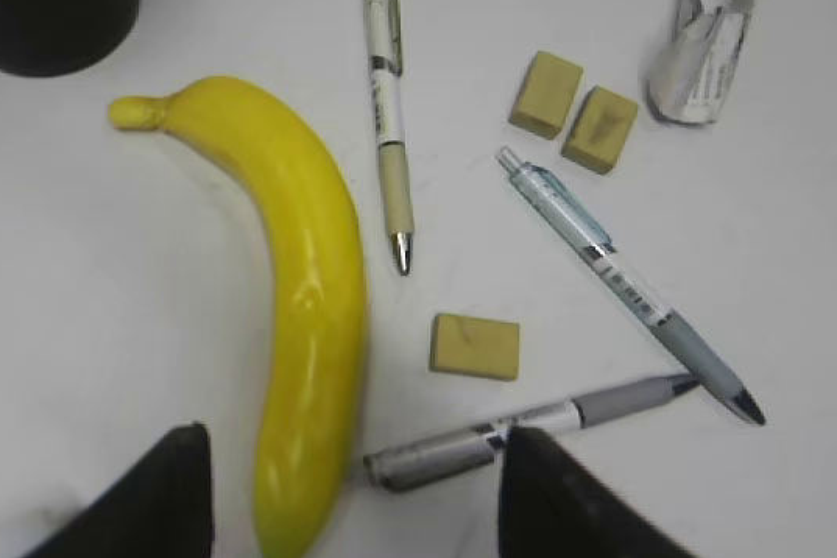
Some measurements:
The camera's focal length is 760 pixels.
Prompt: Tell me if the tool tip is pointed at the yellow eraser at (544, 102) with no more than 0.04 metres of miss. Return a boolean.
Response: False

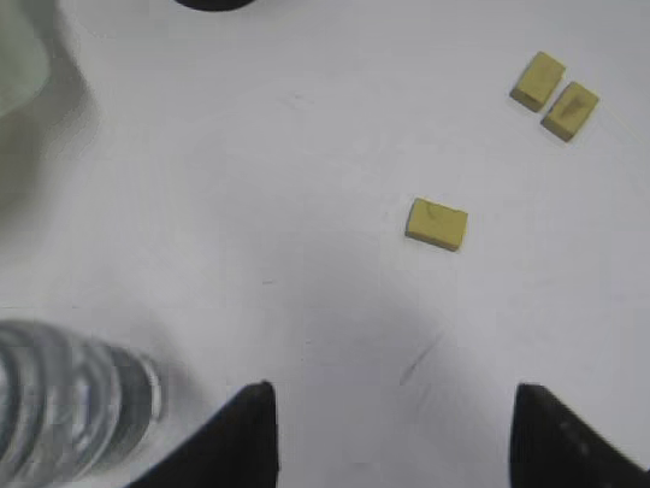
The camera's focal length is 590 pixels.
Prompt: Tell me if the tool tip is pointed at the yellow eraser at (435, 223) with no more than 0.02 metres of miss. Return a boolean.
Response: False

